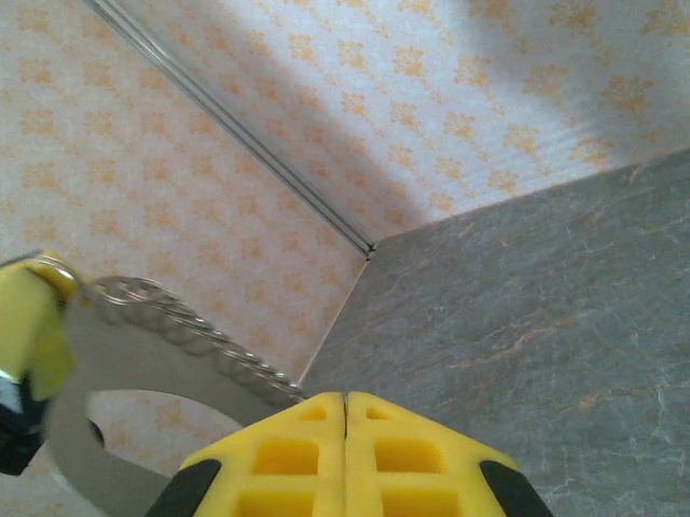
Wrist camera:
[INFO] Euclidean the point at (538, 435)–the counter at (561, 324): 13.0 centimeters
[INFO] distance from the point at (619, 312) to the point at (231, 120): 79.0 centimeters
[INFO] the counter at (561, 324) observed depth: 47.5 centimeters
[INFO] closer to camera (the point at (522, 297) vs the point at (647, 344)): the point at (647, 344)
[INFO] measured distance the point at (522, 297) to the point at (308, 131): 52.3 centimeters
